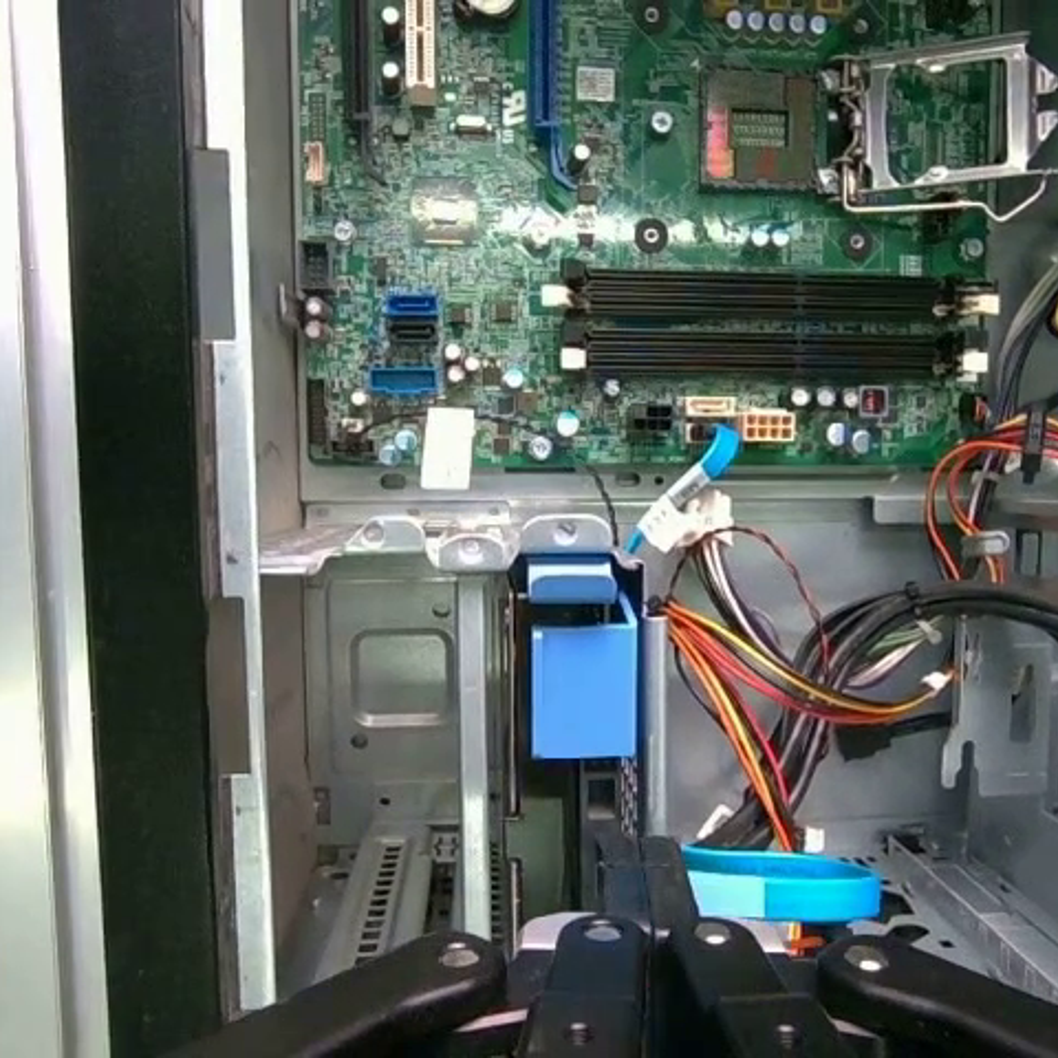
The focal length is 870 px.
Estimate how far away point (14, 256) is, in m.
0.14
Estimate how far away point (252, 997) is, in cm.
15.9
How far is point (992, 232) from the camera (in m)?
0.33
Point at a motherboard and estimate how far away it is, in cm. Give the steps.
Pixel: (576, 225)
Edge pixels: (300, 235), (984, 235)
Size in the image = 984 - 300 = 684 px
Real size ~ 24.3 cm
Distance from the camera = focal length * real size / size in the image = 870 * 24.3 / 684 = 30.9 cm
